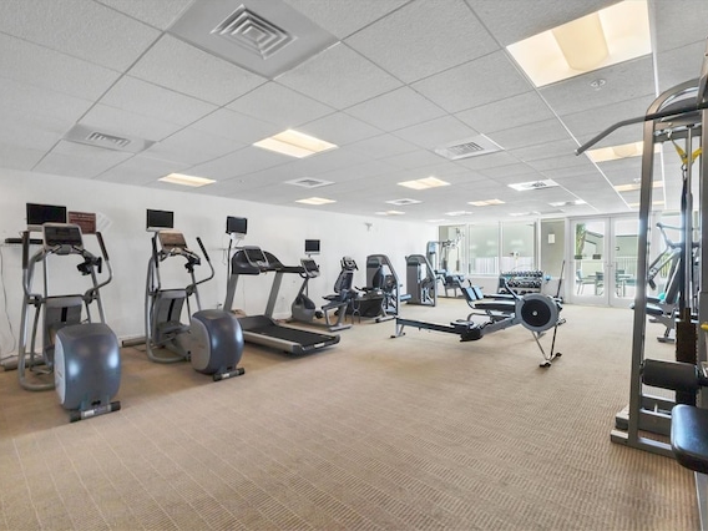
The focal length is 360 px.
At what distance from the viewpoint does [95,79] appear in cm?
244

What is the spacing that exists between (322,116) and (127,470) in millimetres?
2877

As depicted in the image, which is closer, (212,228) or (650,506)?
(650,506)

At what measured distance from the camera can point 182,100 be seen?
2.77 metres

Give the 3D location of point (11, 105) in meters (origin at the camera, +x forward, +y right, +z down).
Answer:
(2.81, -2.57, -1.20)

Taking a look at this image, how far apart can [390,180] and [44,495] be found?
192 inches

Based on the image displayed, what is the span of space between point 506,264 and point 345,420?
1006cm

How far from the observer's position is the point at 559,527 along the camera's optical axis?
1.67 m

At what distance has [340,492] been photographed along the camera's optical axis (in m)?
1.98

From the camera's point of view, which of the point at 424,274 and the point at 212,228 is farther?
the point at 424,274

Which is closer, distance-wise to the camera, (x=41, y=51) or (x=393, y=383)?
(x=41, y=51)

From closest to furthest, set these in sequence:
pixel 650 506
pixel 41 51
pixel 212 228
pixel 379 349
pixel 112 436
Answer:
1. pixel 650 506
2. pixel 41 51
3. pixel 112 436
4. pixel 379 349
5. pixel 212 228

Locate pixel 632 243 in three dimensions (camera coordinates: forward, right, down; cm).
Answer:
(913, 721, -56)

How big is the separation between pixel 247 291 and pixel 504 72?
5918 millimetres

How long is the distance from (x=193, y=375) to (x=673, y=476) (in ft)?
13.7

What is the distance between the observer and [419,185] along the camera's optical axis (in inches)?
234

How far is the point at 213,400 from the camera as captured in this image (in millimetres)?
3368

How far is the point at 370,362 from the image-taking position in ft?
14.7

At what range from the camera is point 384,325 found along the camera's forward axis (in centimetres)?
690

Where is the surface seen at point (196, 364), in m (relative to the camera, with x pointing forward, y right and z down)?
(4.12, -1.76, 1.11)

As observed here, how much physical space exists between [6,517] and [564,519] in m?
2.75

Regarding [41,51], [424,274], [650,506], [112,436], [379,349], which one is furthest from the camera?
[424,274]

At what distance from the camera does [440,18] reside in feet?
5.99
